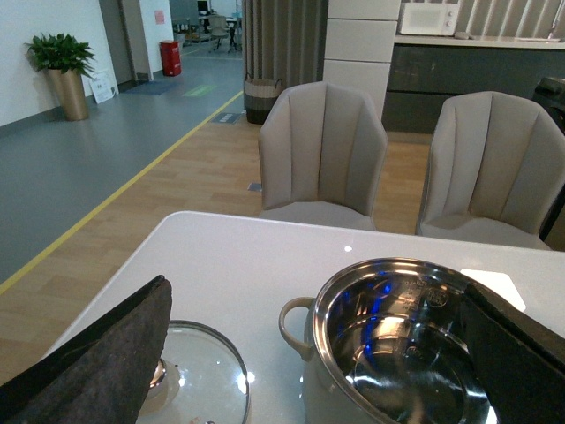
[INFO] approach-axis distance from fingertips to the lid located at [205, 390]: 207 mm
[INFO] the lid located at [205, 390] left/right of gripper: Left
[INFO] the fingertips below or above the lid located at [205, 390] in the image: Above
